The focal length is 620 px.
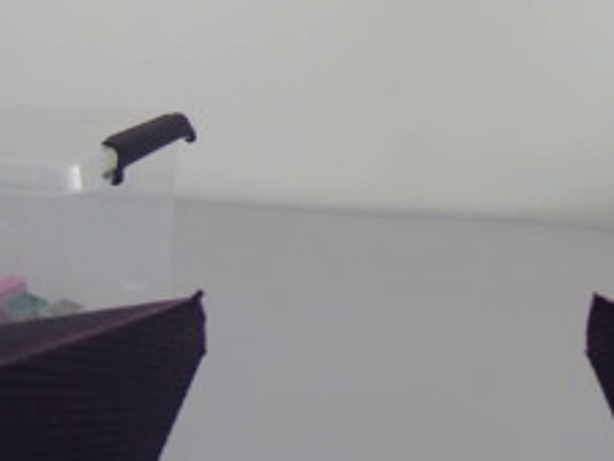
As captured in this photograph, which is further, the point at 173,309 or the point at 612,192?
the point at 612,192

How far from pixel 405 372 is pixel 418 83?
1.398ft

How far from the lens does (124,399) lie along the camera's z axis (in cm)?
8.1

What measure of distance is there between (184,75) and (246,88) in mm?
87

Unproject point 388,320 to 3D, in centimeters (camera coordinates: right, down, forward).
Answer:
(6.8, 7.8, 52.5)

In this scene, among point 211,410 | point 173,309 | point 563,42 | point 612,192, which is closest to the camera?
point 173,309

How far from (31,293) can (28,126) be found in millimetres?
200

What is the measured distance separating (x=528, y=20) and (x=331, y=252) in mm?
377

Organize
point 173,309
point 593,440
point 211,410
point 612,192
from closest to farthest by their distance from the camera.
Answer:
point 173,309
point 593,440
point 211,410
point 612,192

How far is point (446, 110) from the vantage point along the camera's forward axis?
2.487ft

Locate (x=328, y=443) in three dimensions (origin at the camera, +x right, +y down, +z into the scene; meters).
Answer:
(0.010, 0.133, 0.371)

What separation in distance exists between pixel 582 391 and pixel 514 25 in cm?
48.6

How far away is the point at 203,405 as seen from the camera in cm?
40.7

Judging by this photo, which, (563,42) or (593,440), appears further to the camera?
(563,42)

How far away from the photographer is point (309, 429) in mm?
384

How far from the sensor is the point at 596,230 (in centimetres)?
73.6

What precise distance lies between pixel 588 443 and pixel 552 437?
0.024 metres

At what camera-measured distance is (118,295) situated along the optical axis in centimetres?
38.6

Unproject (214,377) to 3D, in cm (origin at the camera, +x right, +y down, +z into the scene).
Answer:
(-6.9, 10.7, 43.9)

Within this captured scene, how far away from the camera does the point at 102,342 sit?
76 mm

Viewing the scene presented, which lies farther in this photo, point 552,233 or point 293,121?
point 293,121

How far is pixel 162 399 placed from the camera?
0.302 feet

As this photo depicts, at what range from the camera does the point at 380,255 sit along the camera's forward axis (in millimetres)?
666
